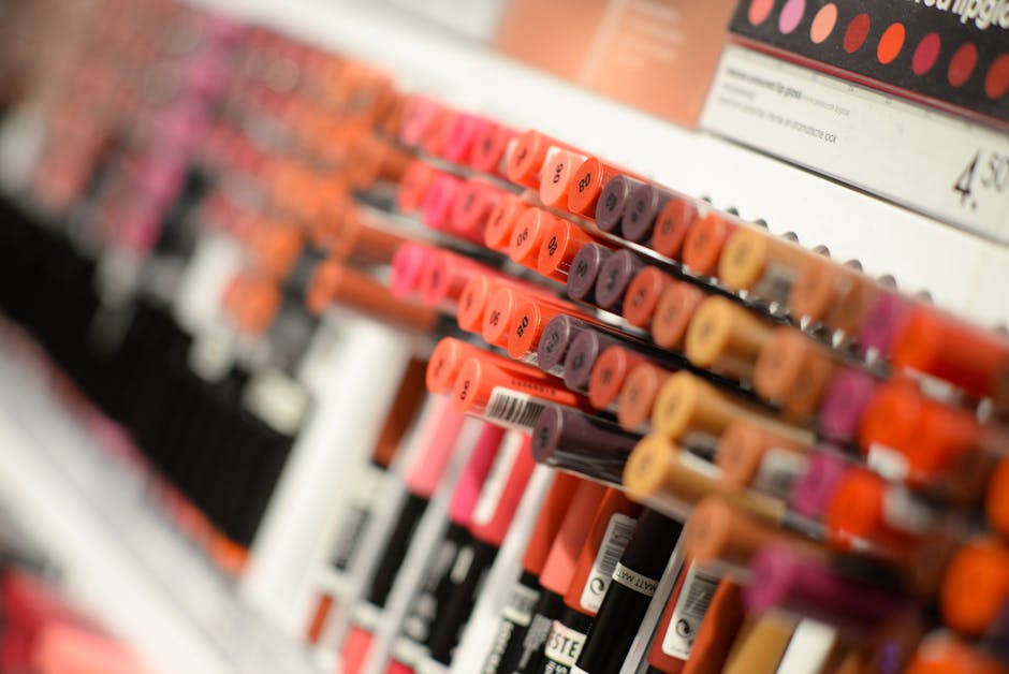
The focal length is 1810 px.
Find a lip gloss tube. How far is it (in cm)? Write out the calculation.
Location: (451, 542)
Opposite edges: (406, 662), (494, 426)
Span in the image = sqrt((494 - 406)**2 + (662 - 426)**2) = 252 px
True span ~ 8.7 cm
Depth = focal length * true span / span in the image = 1810 * 8.7 / 252 = 62.5 cm
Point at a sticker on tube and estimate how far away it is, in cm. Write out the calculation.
Location: (607, 560)
Opposite edges: (586, 610), (626, 515)
Span in the image = sqrt((626 - 586)**2 + (610 - 515)**2) = 103 px
True span ~ 3.1 cm
Depth = focal length * true span / span in the image = 1810 * 3.1 / 103 = 54.5 cm
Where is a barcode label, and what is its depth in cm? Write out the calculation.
Location: (356, 516)
Opposite edges: (338, 568), (374, 466)
Span in the image = sqrt((374 - 338)**2 + (568 - 466)**2) = 108 px
True span ~ 4.2 cm
Depth = focal length * true span / span in the image = 1810 * 4.2 / 108 = 70.4 cm
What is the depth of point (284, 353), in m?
0.770
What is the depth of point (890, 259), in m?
0.547
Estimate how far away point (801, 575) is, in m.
0.449
